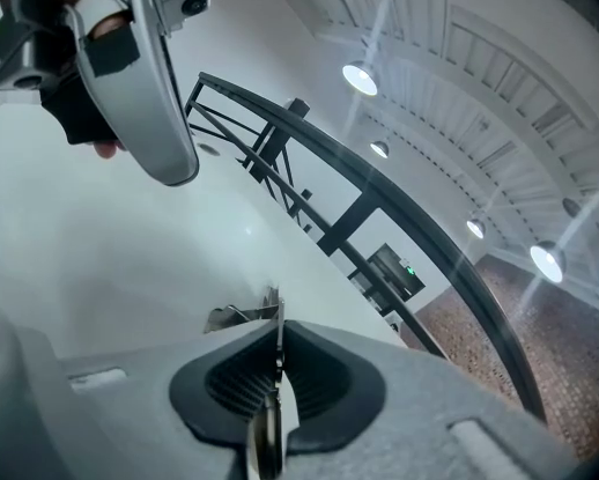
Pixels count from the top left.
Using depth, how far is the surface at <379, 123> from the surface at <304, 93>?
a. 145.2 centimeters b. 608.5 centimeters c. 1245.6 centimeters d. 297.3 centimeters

d.

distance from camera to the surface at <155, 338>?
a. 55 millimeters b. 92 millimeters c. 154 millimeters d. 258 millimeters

b.

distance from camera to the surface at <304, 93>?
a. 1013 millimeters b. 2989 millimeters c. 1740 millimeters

b.

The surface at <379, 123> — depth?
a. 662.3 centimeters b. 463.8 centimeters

b.

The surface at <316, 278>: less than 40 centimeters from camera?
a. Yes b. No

a.

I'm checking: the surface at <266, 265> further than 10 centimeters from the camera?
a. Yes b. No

a.

